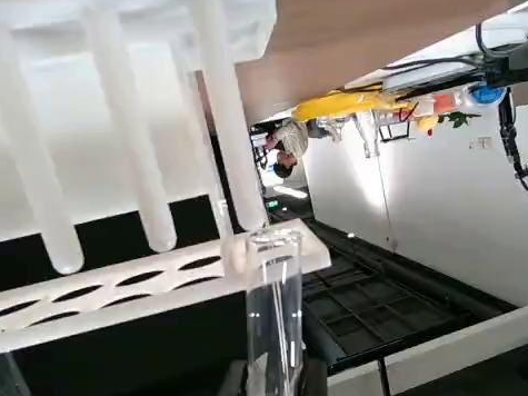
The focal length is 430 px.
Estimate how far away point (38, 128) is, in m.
0.126
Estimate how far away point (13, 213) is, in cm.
16.4
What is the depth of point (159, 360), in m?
1.385
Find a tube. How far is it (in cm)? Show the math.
Position in the image: (274, 293)
Endpoints: (248, 365), (300, 365)
Span in the image = 300 - 248 = 52 px
Real span ≈ 1.7 cm
Distance from the camera = focal length · real span / span in the image = 430 · 1.7 / 52 = 14.1 cm
